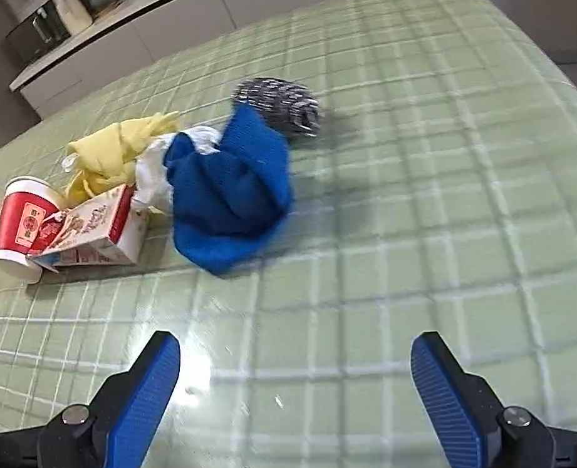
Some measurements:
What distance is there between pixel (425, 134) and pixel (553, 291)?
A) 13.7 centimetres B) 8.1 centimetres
A
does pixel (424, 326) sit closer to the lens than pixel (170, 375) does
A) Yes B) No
B
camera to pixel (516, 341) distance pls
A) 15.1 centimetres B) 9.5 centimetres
A
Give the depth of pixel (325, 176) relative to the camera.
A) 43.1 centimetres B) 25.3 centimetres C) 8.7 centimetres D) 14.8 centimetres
B
